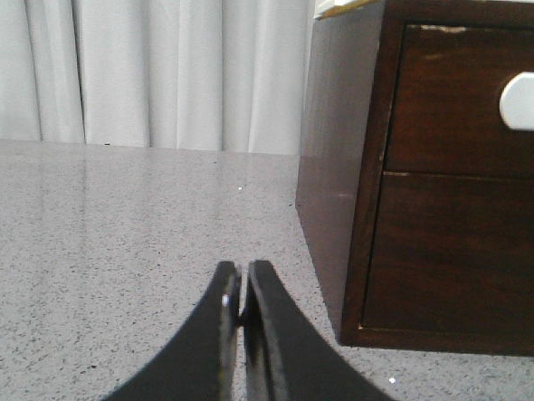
Q1. I need the offset from my fingertips to the drawer at <448, 129> along my own left/right, up/down and forward/back axes. (in m)
A1. right by 0.115 metres, up by 0.003 metres, forward by 0.141 metres

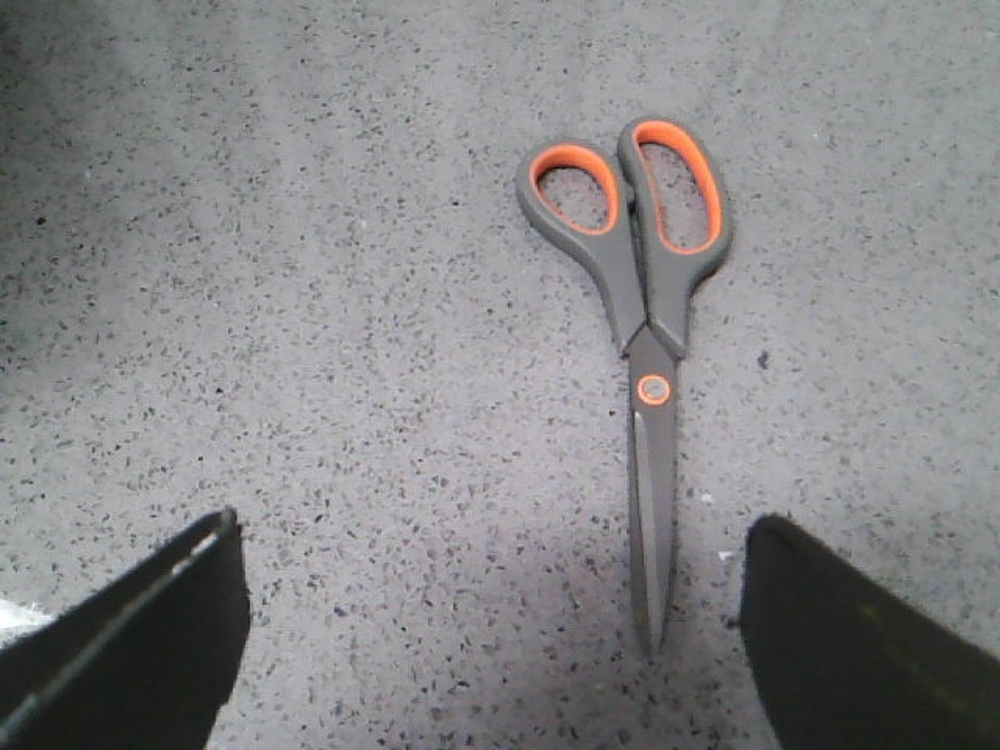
Q2. I need the offset from my fingertips to the scissors along my own left/right, up/down and forward/back axes. (in m)
A2. right by 0.052 metres, up by 0.002 metres, forward by 0.166 metres

